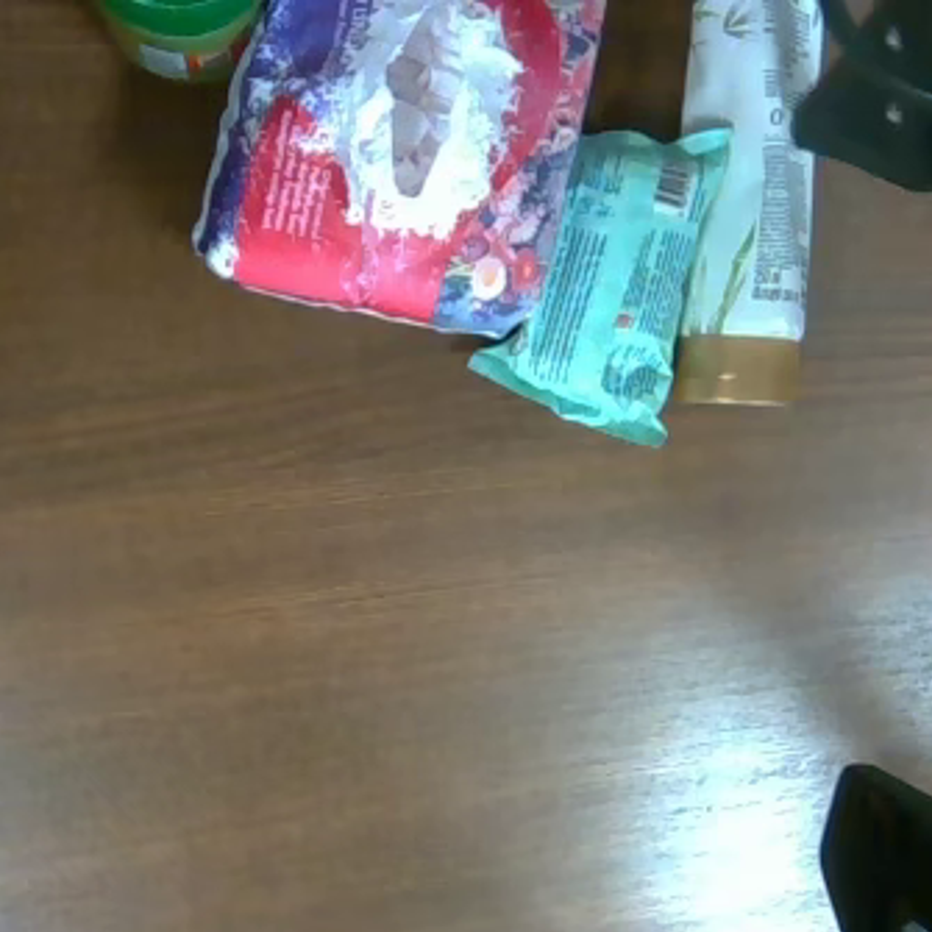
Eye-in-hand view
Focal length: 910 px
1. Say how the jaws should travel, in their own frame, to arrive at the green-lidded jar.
69mm to the left; 77mm up; 267mm forward
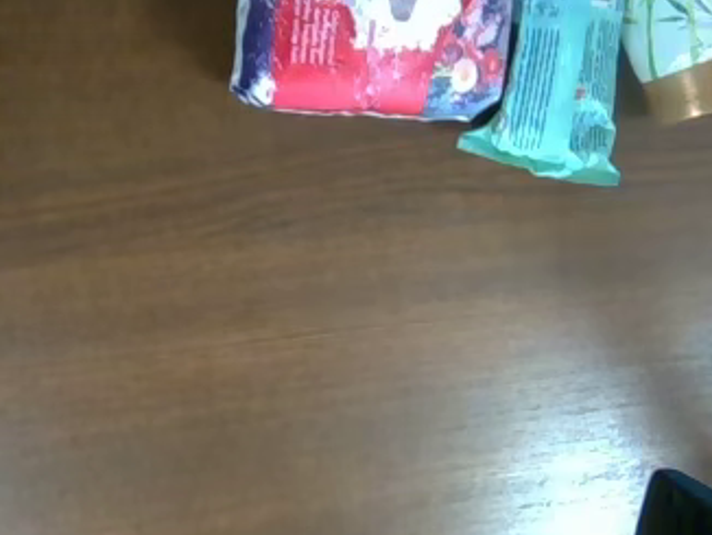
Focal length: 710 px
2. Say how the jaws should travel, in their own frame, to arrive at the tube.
185mm to the right; 30mm up; 304mm forward
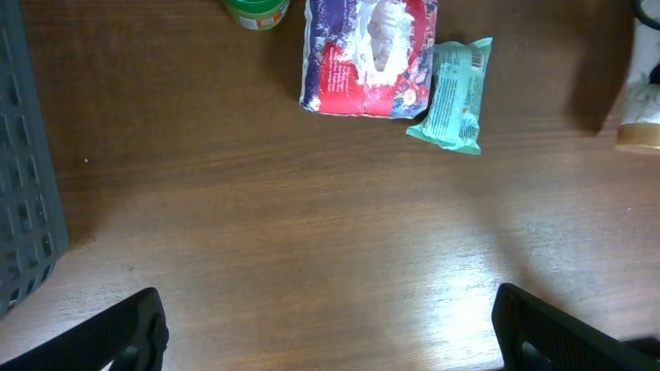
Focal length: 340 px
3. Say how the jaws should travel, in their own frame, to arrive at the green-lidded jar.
65mm to the left; 79mm up; 260mm forward
